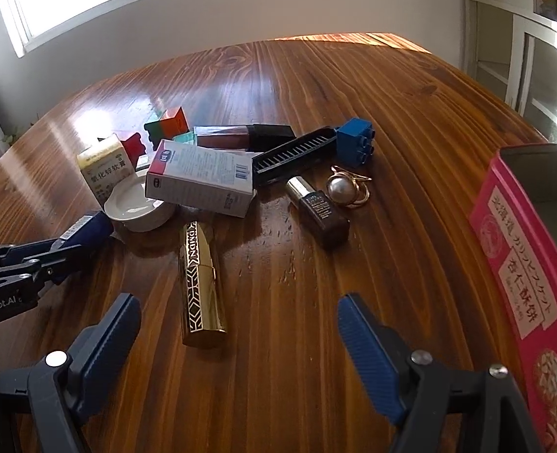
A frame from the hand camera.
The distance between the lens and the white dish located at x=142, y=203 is 216mm.
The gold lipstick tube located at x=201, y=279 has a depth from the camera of 159mm.
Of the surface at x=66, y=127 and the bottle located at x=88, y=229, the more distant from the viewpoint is the surface at x=66, y=127.
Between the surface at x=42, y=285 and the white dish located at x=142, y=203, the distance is 102mm.
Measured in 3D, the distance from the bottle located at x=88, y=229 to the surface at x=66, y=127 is 422mm.
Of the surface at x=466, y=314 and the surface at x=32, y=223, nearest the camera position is the surface at x=466, y=314.
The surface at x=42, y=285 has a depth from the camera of 138mm.
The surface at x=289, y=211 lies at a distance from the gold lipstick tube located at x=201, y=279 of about 89mm.
